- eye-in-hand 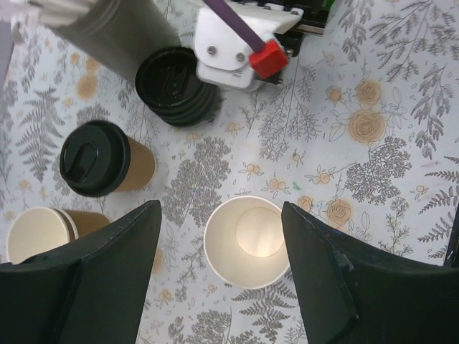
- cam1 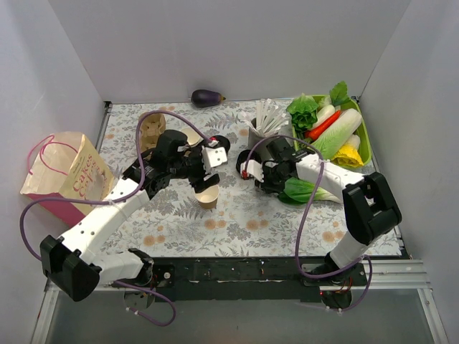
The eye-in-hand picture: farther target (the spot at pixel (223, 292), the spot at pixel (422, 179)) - The spot at pixel (223, 292).
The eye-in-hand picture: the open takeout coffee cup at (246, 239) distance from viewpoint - 35.5 centimetres.
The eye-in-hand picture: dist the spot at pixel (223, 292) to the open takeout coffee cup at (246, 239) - 7.3 centimetres.
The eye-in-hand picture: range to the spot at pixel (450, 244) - 29.9 centimetres.
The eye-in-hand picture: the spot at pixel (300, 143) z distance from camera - 35.0 centimetres.
